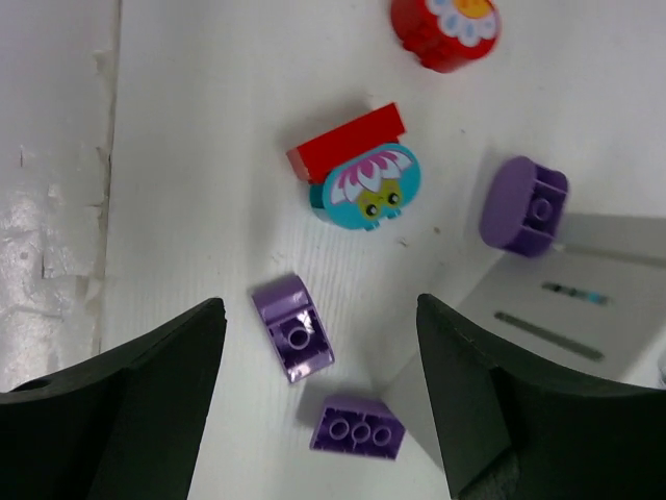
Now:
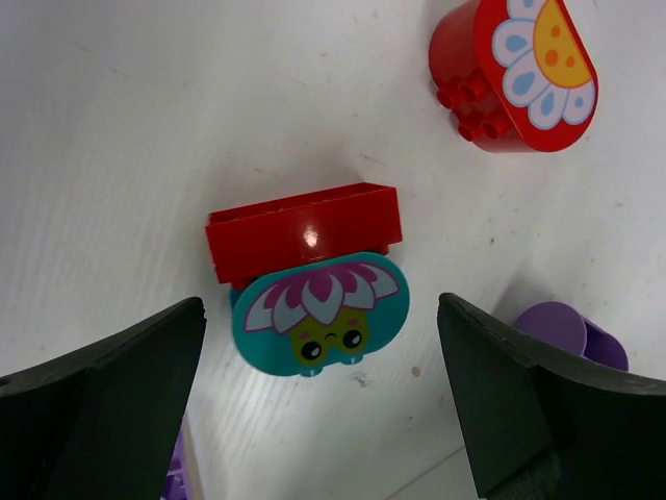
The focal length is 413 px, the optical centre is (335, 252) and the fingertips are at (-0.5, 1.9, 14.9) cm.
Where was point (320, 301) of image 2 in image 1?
[369, 178]
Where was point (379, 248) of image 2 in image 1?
[394, 139]
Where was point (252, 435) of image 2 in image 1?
[344, 294]
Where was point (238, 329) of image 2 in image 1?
[328, 204]
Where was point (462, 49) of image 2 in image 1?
[410, 12]
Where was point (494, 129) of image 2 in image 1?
[442, 54]
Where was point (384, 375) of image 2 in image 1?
[417, 236]
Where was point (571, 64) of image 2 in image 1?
[476, 3]
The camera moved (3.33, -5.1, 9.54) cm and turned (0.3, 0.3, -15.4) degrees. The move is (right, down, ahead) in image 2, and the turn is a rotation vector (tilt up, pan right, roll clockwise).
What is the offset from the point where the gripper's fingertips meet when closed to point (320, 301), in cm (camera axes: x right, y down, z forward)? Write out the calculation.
Match in image 1: (369, 178)
Lens distortion: small
Corrected for the turn = (369, 178) rotated by (-0.3, -0.3, 15.4) degrees = (385, 192)
Shift in y = 192 - 301 = -109 px
Pixels from centre = 192 - 252 = -60 px
Depth = (focal length * move down - pixels from centre * move ahead) / shift = (413 * (-5.1) - (-60) * 9.54) / (-109) = (-2106.3 - (-572.4)) / (-109) = -1533.9 / (-109) = 14.1 cm
Right of the camera = (x - centre x) * depth / focal length = (320 - 335) * 14.1 / 413 = -0.5 cm
Down from the camera = (y - centre y) * depth / focal length = (301 - 252) * 14.1 / 413 = 1.7 cm
From the fingertips = (right, down, depth) - fingertips = (-0.5, 1.7, 14.1) - (-0.5, 1.9, 14.9) = (0.0, -0.2, -0.8) cm
If I closed now, would that point be between the fingertips? yes
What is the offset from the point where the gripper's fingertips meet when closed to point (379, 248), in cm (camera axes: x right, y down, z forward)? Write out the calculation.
Match in image 1: (394, 139)
Lens distortion: small
Corrected for the turn = (394, 139) rotated by (-0.3, -0.3, 15.4) degrees = (419, 161)
Shift in y = 161 - 248 = -87 px
Pixels from centre = 161 - 252 = -91 px
Depth = (focal length * move down - pixels from centre * move ahead) / shift = (413 * (-5.1) - (-91) * 9.54) / (-87) = (-2106.3 - (-868.14)) / (-87) = -1238.16 / (-87) = 14.2 cm
Right of the camera = (x - centre x) * depth / focal length = (379 - 335) * 14.2 / 413 = 1.5 cm
Down from the camera = (y - centre y) * depth / focal length = (248 - 252) * 14.2 / 413 = -0.1 cm
From the fingertips = (right, down, depth) - fingertips = (1.5, -0.1, 14.2) - (-0.5, 1.9, 14.9) = (2.0, -2.0, -0.7) cm
If I closed now, would that point be between the fingertips? maybe
